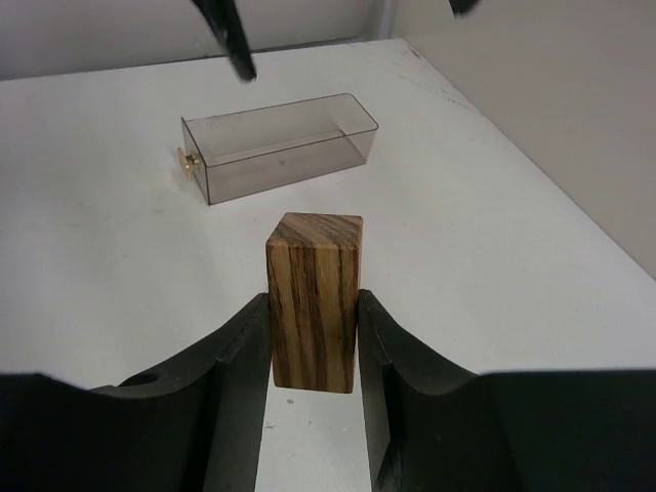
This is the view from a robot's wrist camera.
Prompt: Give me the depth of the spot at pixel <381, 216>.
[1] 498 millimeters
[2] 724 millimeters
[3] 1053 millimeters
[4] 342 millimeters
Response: 1

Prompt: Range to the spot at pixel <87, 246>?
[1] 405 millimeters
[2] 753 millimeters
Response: 1

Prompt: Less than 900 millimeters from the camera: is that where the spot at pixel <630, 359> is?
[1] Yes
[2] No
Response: 1

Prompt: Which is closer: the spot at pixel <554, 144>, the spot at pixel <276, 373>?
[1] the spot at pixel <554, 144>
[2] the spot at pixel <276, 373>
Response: 2

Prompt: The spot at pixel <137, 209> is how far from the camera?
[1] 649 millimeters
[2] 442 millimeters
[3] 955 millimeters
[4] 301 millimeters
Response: 2

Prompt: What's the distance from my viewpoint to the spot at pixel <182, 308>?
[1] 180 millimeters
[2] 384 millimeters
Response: 2

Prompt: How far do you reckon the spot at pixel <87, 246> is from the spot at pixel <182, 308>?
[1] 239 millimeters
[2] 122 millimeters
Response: 2

